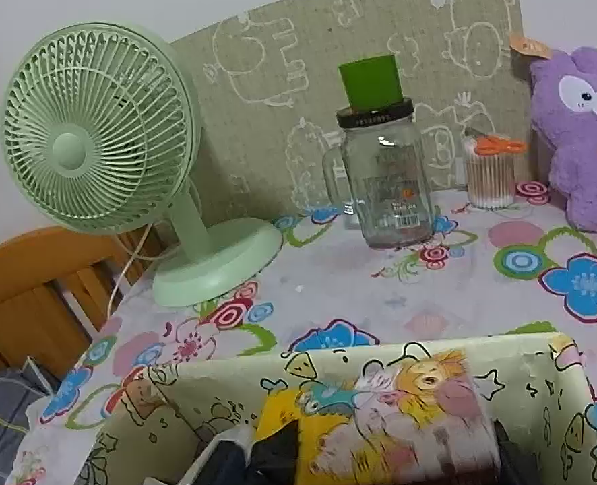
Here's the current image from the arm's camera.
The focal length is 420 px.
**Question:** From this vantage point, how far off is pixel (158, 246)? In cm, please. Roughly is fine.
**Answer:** around 63 cm

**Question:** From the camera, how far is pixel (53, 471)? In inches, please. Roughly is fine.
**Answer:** around 11 in

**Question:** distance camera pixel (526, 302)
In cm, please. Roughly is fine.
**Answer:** around 28 cm

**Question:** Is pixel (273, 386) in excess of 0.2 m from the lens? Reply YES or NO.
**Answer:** NO

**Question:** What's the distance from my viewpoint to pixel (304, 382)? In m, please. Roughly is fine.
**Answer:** around 0.16 m

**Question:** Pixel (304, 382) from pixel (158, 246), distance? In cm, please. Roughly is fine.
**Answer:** around 53 cm

